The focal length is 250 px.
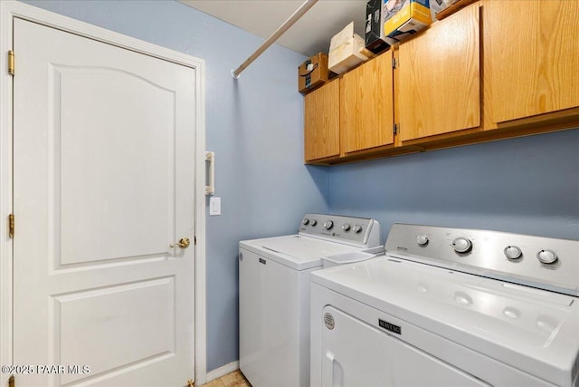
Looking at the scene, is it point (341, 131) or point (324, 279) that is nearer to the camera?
point (324, 279)

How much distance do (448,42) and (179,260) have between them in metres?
1.95

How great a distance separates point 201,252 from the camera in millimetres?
1701

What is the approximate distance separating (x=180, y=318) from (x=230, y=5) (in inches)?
82.2

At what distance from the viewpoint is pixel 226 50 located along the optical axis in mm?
1837

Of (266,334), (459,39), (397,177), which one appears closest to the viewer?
(459,39)

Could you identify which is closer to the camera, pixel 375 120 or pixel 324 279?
pixel 324 279

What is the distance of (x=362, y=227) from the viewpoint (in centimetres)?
161

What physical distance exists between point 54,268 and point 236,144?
4.14ft

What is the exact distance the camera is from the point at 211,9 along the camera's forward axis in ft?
5.57

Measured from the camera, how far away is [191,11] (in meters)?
1.68

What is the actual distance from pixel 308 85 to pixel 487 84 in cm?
129

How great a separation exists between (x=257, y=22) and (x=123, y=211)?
1584 mm

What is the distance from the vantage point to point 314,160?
84.7 inches

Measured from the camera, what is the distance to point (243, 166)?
6.27ft

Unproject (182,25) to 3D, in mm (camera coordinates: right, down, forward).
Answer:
(-714, -1114, 1658)

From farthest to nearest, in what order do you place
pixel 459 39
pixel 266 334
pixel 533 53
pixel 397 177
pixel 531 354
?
pixel 397 177 > pixel 266 334 > pixel 459 39 > pixel 533 53 > pixel 531 354

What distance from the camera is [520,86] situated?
1020 millimetres

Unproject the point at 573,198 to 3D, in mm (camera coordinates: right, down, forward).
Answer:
(1286, 21, 1129)

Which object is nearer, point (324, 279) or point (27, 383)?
point (324, 279)

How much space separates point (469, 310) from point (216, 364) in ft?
5.56

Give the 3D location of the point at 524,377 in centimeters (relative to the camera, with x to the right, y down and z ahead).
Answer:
(51, 40, 54)

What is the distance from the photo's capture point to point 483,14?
1.12 metres
